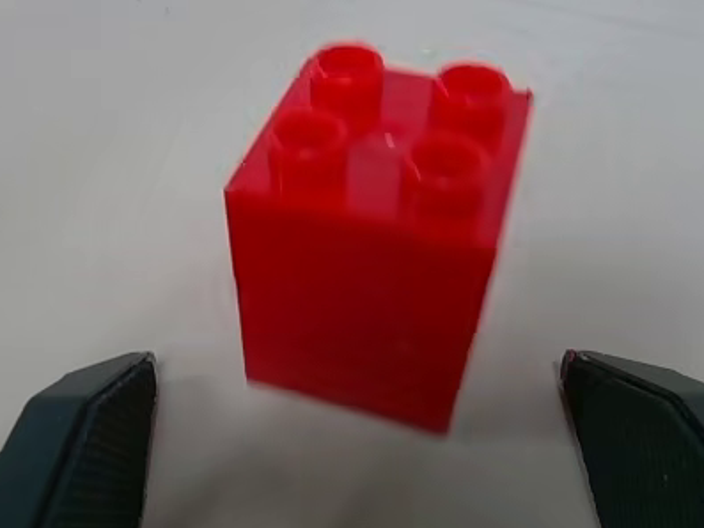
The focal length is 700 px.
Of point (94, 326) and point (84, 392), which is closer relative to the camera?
point (84, 392)

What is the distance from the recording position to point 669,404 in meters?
0.077

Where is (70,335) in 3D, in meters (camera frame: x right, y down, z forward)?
(-0.044, 0.011, 0.105)

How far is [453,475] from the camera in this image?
9.6 cm

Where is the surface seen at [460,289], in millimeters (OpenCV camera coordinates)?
(12, 3, 80)

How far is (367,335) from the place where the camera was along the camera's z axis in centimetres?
8.9

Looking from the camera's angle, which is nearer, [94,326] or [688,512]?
[688,512]

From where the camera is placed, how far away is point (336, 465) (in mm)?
96

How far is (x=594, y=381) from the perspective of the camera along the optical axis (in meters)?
0.093

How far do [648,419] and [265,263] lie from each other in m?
0.047

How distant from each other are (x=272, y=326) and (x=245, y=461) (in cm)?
2.0

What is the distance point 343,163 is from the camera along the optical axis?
81 mm

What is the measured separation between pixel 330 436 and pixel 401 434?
0.033ft

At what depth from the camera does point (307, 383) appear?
10.0 cm

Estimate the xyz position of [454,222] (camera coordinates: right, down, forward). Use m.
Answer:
(0.011, -0.004, 0.077)

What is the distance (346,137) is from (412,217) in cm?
1.2

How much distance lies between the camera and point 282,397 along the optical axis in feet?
0.338

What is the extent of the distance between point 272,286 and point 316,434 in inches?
0.98

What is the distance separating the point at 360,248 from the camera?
0.080 meters
